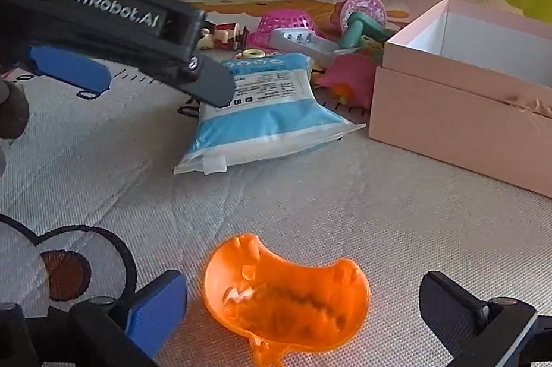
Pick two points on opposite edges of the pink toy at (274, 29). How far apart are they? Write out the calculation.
Physical span ≈ 6.7 cm
Edges: (247, 40), (310, 16)
Span in the image = √((310 - 247)² + (40 - 16)²) = 67 px
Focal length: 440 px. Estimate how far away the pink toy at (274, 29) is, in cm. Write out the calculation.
Distance from the camera = focal length · physical span / span in the image = 440 · 6.7 / 67 = 44.0 cm
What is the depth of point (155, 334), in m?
0.101
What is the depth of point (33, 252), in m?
0.190
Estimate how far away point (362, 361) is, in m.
0.159
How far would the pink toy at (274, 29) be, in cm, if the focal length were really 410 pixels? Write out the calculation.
Distance from the camera = focal length · physical span / span in the image = 410 · 6.7 / 67 = 41.0 cm
